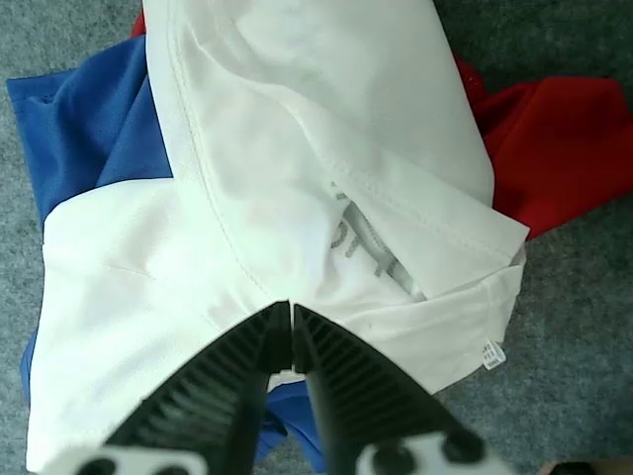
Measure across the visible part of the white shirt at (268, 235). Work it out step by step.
Real span: about 20.7 cm
Opposite edges: (45, 235), (524, 235)
Span in the image = 524 - 45 = 479 px
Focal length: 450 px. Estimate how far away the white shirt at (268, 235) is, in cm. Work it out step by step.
Distance from the camera = focal length * real span / span in the image = 450 * 20.7 / 479 = 19.4 cm
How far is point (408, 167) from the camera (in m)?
0.171
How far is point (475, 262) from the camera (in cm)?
17.4
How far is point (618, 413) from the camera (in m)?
0.225
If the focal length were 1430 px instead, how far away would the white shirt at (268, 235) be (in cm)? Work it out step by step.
Distance from the camera = focal length * real span / span in the image = 1430 * 20.7 / 479 = 61.8 cm
